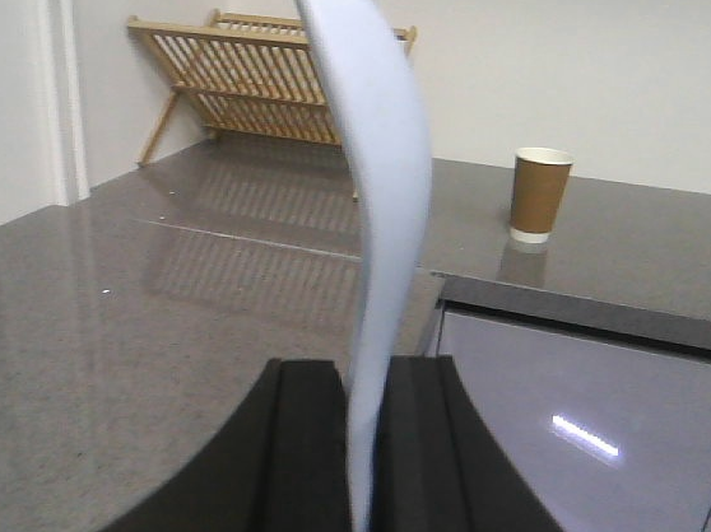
Q: Which is nearer in depth, pixel 138,59 or pixel 73,423?
A: Pixel 73,423.
Q: Along the viewing direction, how far away is pixel 126,112? No need to be exact.
A: 1121 mm.
Q: As seen in the photo, which lies farther from the camera: pixel 379,428 or pixel 663,152?
A: Pixel 663,152.
Q: How distant is pixel 107,163 from pixel 663,152? No need to be exact.
A: 1064 mm.
Q: Work out how far pixel 107,163 is from the camera's viewpoint. No need to be exact.
A: 1105 mm.
Q: Can you tell how far pixel 149,80 is from the camera? No need to be exact.
A: 1169 mm.
